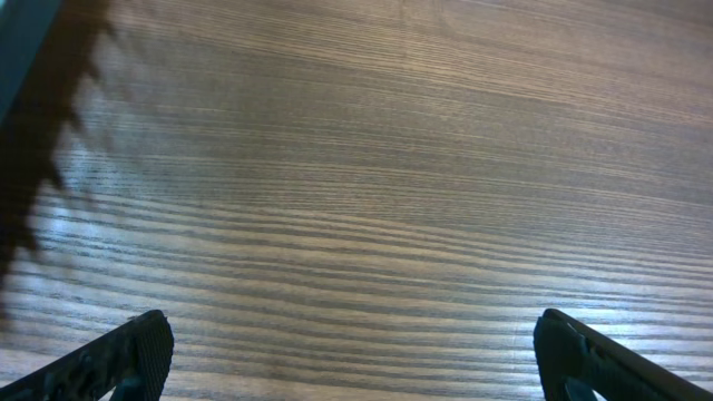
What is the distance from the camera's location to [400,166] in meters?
0.24

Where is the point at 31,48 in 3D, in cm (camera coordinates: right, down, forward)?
(-20.1, -9.4, 22.0)

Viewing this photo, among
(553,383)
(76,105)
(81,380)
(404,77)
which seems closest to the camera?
(81,380)

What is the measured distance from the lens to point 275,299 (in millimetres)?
192

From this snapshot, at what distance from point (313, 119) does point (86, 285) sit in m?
0.16

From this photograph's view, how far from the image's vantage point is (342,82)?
26.2cm

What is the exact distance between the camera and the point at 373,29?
0.29 meters

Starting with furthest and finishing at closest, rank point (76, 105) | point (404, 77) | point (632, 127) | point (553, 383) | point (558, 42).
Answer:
point (558, 42) > point (632, 127) > point (404, 77) > point (76, 105) > point (553, 383)

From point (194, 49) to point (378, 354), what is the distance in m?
0.23

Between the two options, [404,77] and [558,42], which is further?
[558,42]

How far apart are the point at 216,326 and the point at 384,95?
18.8cm

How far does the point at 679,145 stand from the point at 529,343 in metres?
0.24

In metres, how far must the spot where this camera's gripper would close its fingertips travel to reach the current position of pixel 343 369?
0.10

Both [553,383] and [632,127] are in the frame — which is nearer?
[553,383]

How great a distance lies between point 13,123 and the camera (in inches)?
7.91

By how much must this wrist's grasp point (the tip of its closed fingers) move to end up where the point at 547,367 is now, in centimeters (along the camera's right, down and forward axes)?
(4.8, 0.7, -0.6)

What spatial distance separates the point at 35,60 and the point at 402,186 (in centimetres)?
24.0

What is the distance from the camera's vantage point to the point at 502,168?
26.0cm

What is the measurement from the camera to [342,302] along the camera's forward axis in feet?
0.65

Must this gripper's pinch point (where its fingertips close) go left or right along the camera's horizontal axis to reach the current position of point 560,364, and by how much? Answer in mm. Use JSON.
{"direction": "right", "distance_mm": 48}

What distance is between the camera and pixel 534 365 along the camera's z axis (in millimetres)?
207

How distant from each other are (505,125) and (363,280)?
16.8cm

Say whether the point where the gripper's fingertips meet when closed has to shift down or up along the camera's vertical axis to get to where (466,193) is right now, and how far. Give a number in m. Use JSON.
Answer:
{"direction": "up", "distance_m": 0.039}

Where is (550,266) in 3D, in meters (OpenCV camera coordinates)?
(0.126, 0.043, 0.236)

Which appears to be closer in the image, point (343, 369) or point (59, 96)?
point (343, 369)

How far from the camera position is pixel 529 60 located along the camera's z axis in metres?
0.32

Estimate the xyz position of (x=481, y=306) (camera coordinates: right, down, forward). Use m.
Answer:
(0.074, 0.063, 0.215)
